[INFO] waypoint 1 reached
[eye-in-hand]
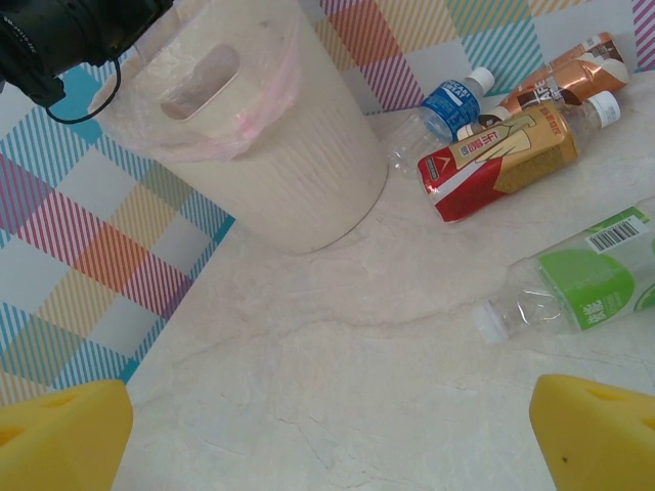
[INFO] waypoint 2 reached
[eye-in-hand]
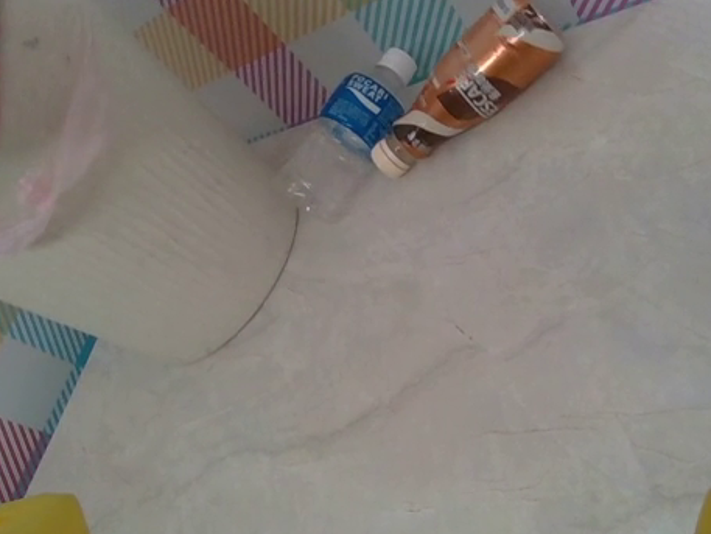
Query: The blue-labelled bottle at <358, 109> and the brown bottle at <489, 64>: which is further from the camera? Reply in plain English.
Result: The blue-labelled bottle is further.
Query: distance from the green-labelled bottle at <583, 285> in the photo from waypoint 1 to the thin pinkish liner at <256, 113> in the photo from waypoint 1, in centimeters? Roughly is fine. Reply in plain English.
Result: They're about 31 cm apart.
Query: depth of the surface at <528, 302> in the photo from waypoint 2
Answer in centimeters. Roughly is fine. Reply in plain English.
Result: The depth is 37 cm.
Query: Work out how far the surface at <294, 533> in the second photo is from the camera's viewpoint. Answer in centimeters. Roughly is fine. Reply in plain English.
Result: Maybe 40 cm.
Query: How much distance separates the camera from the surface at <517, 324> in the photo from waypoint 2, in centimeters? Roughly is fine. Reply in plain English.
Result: It's 37 cm away.
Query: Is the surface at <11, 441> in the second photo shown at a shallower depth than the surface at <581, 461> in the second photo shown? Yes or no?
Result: No
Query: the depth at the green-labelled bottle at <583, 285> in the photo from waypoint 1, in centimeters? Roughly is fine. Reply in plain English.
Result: Approximately 27 cm.
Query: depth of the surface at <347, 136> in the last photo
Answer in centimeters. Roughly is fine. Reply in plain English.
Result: 52 cm, roughly.
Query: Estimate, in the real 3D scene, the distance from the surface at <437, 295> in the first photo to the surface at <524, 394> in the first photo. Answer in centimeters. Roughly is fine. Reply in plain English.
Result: Just about 12 cm.
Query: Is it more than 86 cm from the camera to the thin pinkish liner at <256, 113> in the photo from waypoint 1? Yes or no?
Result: No
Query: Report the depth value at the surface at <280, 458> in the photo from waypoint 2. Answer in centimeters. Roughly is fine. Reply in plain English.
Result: Its depth is about 44 cm.
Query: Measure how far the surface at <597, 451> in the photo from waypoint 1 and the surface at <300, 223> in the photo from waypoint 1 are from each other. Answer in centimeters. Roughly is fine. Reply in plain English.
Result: They're about 45 cm apart.
